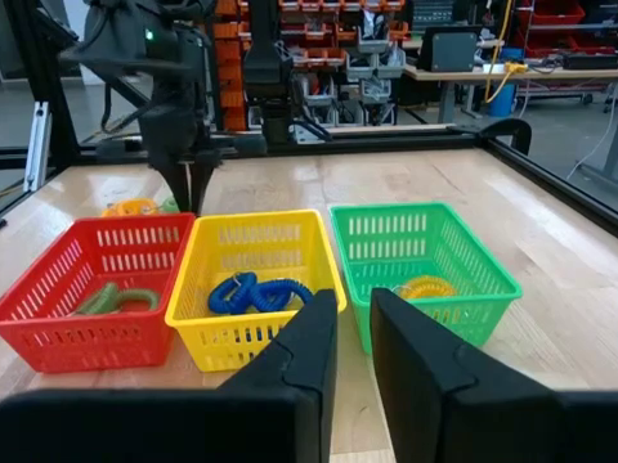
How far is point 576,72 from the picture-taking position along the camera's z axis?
7.058 ft

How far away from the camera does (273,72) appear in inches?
25.35

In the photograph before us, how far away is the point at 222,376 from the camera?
10.98 inches

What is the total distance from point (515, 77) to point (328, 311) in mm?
2436

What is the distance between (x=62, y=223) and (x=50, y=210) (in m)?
0.050

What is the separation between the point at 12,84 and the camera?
4926 millimetres

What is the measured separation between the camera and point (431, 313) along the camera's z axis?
263 millimetres

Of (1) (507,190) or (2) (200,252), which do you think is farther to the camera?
(1) (507,190)

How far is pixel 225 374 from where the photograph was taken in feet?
0.917

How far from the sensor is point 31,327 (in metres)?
0.253

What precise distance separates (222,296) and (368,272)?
138 mm

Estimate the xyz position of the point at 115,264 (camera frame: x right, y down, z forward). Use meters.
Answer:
(-0.180, 0.031, 0.387)

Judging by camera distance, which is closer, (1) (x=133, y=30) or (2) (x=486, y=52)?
(1) (x=133, y=30)

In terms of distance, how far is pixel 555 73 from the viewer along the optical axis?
213.0 cm

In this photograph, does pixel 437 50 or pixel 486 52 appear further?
pixel 486 52

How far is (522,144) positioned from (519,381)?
779 millimetres

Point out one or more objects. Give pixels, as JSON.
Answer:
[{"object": "green ring", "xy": [120, 300]}, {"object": "orange-yellow ring", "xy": [426, 288]}]

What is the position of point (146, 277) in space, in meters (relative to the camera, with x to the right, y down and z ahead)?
(-0.150, 0.042, 0.385)
